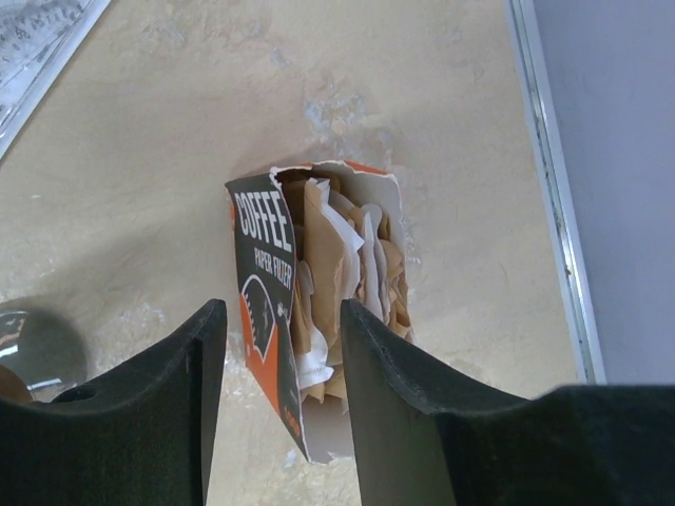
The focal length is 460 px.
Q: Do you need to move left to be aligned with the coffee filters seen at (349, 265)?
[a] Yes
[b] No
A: [b]
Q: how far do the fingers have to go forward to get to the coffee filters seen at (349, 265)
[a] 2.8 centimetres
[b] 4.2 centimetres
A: [a]
